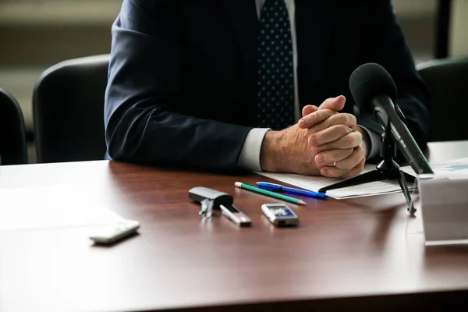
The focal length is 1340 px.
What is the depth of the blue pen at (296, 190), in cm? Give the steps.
Opposite edges: (256, 184), (328, 197)
True size across the line of sight ≈ 14.6 cm
Size in the image = √((328 − 256)² + (197 − 184)²) = 73 px
Distance from the camera = focal length × true size ÷ size in the image = 1340 × 14.6 ÷ 73 = 268.0 cm
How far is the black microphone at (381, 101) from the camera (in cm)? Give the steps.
Opposite edges: (369, 63), (417, 174)
True size across the line of sight ≈ 23.8 cm
Size in the image = √((417 − 369)² + (174 − 63)²) = 121 px
Distance from the camera = focal length × true size ÷ size in the image = 1340 × 23.8 ÷ 121 = 263.6 cm
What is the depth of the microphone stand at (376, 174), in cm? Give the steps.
Opposite edges: (318, 190), (388, 122)
True size across the line of sight ≈ 19.5 cm
Size in the image = √((388 − 318)² + (190 − 122)²) = 98 px
Distance from the camera = focal length × true size ÷ size in the image = 1340 × 19.5 ÷ 98 = 266.6 cm
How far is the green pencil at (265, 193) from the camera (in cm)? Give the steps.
Opposite edges: (234, 183), (306, 204)
True size across the line of sight ≈ 14.6 cm
Size in the image = √((306 − 234)² + (204 − 183)²) = 75 px
Distance from the camera = focal length × true size ÷ size in the image = 1340 × 14.6 ÷ 75 = 260.9 cm
